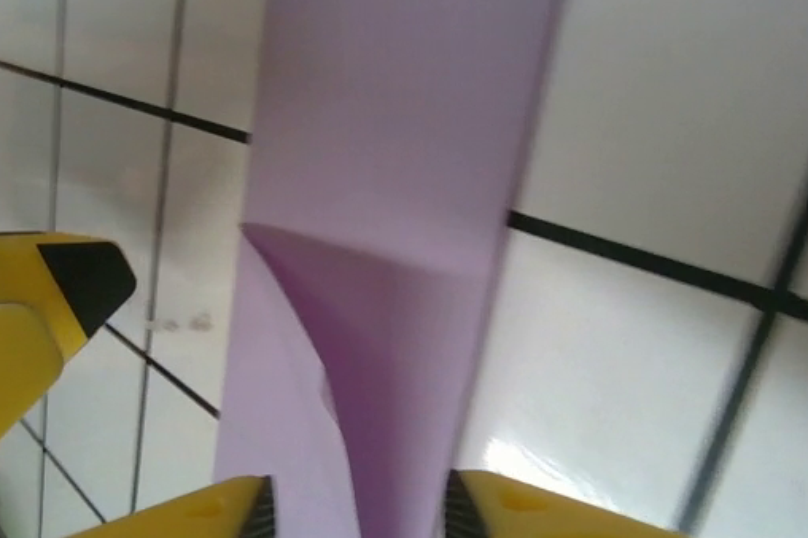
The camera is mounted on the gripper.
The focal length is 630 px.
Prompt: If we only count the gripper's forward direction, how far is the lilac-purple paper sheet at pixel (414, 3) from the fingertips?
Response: Approximately 4.0in

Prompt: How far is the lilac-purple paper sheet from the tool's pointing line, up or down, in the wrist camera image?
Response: Up 2.5in

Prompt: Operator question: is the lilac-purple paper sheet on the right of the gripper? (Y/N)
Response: Y

